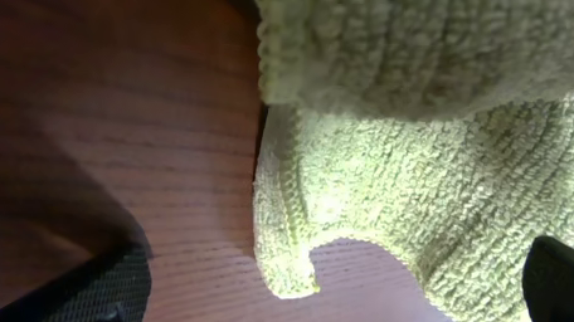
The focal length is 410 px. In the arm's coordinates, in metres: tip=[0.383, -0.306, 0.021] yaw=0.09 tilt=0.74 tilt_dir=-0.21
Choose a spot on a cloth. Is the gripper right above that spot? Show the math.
Cloth: at (475, 126)
Spot straight below the gripper: (264, 196)
Gap right in the image ≈ 0.055 m
Gap up in the image ≈ 0.011 m
Image right, in the arm's axes = (cos(yaw), sin(yaw)) = (cos(0.09), sin(0.09)) = (0.996, 0.090)
Image up, in the arm's axes = (-sin(yaw), cos(yaw)) = (-0.090, 0.996)
Move = gap right * image right + gap up * image up = 0.055 * (0.996, 0.090) + 0.011 * (-0.090, 0.996) = (0.054, 0.016) m
Target = tip + move = (0.383, -0.306) + (0.054, 0.016) = (0.437, -0.290) m
Length of the move = sqrt(0.054^2 + 0.016^2) = 0.056 m
Lined up (within 0.02 m)? 0.056 >= 0.02, so no
